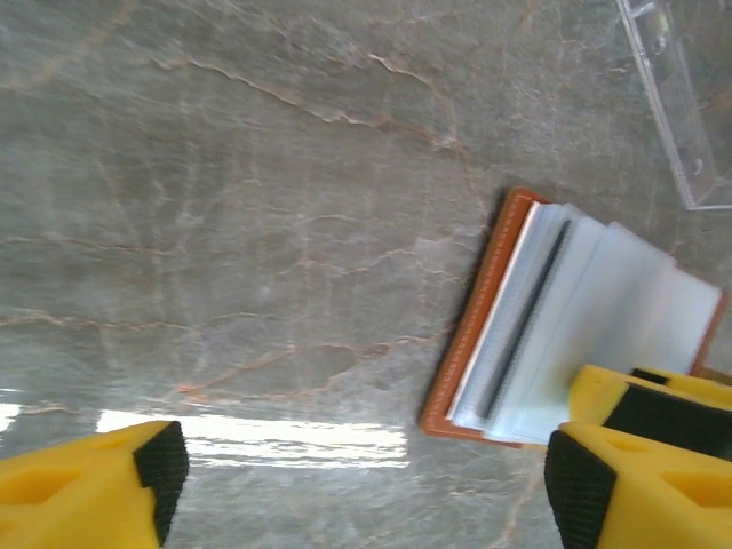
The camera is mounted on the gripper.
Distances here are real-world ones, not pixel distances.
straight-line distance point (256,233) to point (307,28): 65 mm
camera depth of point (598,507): 75 mm
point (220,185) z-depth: 136 mm
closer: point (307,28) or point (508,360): point (307,28)
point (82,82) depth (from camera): 118 mm
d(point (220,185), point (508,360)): 124 mm
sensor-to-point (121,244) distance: 129 mm
